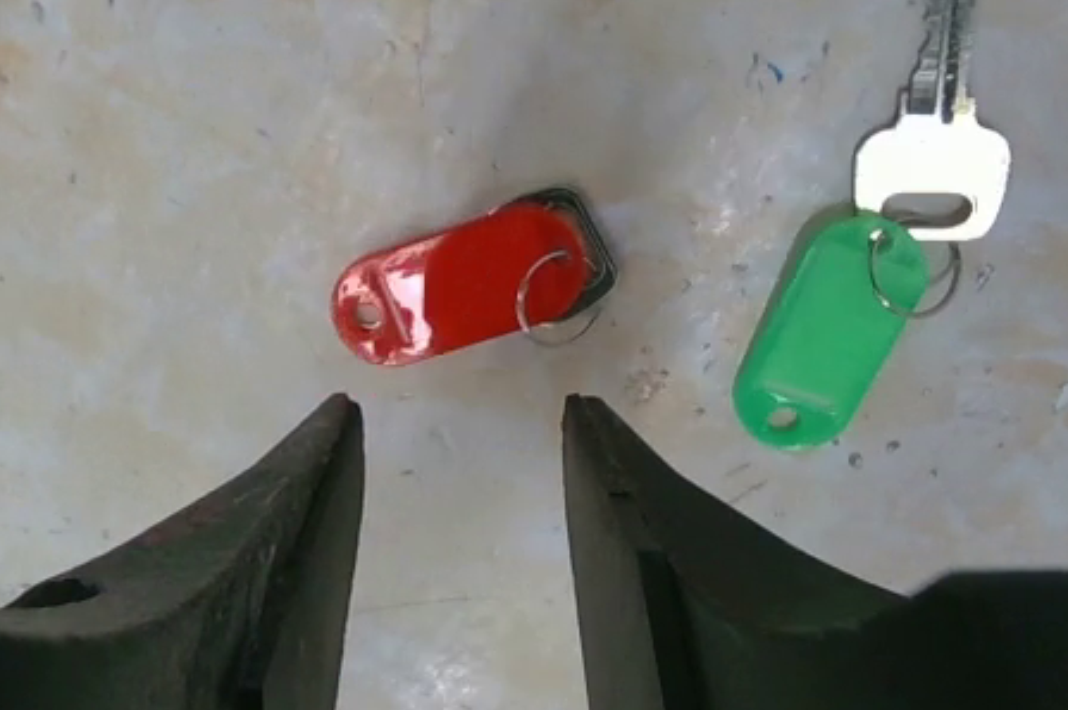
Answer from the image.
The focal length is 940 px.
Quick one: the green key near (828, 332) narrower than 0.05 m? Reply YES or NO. YES
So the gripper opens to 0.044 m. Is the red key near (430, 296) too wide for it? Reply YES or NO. NO
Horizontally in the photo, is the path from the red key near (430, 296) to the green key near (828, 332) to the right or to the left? right
